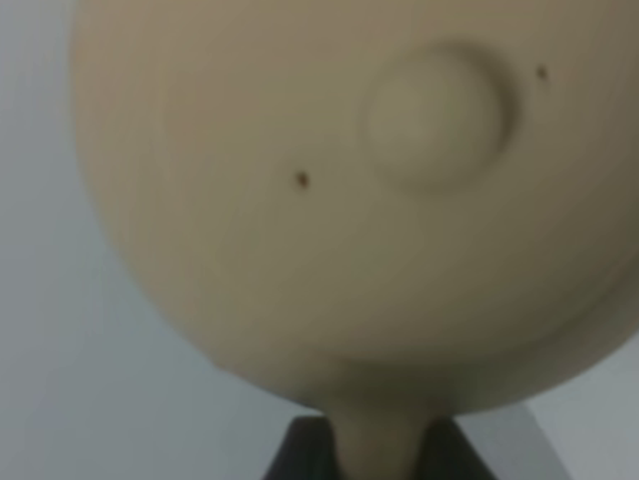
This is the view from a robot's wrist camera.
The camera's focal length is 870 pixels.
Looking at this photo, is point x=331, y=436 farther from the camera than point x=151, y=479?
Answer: No
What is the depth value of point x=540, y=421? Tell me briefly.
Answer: Depth: 274 mm.
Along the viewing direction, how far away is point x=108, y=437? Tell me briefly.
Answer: It's 292 mm away.
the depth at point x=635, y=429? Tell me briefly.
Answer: It's 235 mm away.
